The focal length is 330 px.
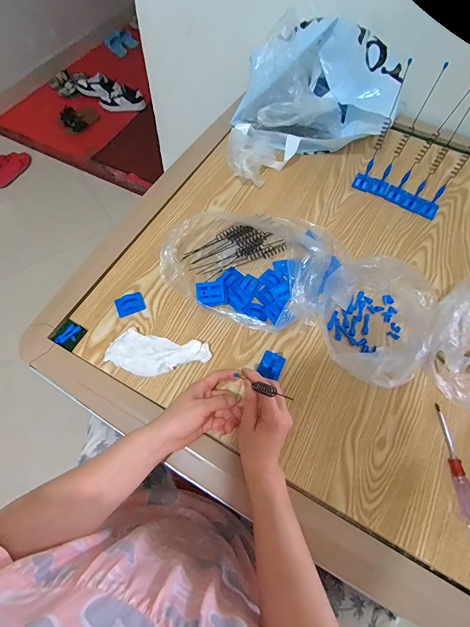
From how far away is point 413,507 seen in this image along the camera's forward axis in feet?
1.44

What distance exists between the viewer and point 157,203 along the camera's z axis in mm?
654

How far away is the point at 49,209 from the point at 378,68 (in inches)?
69.71

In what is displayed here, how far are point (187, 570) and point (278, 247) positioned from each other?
1.624 ft

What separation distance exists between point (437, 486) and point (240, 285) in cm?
39.8

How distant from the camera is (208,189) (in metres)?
0.67

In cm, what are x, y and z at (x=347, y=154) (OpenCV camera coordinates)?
(25.4, -36.0, 73.7)

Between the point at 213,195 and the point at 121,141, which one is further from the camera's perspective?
the point at 121,141

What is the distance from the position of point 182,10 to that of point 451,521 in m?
1.36

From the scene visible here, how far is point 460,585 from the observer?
41.1 centimetres

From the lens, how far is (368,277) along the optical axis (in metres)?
0.51

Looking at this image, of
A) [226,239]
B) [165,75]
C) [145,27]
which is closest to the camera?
[226,239]

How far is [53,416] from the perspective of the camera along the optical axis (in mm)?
1214

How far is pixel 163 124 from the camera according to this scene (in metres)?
1.23

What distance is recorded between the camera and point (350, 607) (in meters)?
0.52

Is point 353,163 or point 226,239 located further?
point 353,163

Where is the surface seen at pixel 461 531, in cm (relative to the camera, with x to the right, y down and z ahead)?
(28.5, 27.4, 42.3)

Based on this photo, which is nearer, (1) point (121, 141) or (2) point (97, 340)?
(2) point (97, 340)

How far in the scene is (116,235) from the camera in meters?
0.62

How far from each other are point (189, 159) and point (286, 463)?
0.63m

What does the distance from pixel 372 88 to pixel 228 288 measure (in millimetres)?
535

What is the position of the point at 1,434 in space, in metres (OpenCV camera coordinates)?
(-0.848, 0.439, 1.188)

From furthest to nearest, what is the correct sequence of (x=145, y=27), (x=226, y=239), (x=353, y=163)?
1. (x=145, y=27)
2. (x=353, y=163)
3. (x=226, y=239)
